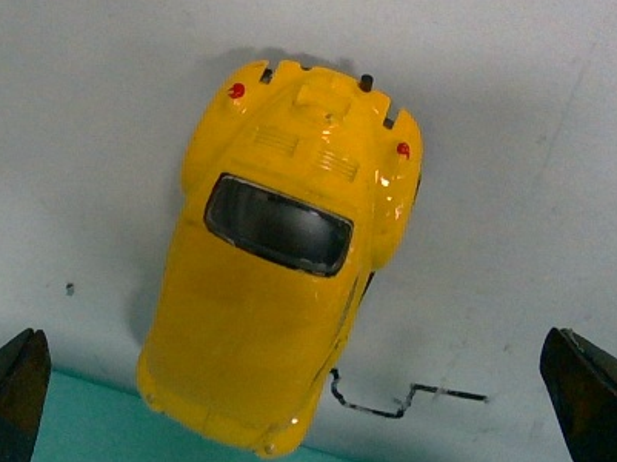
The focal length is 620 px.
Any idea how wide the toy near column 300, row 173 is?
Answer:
1.5 inches
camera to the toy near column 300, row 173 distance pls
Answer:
4.2 inches
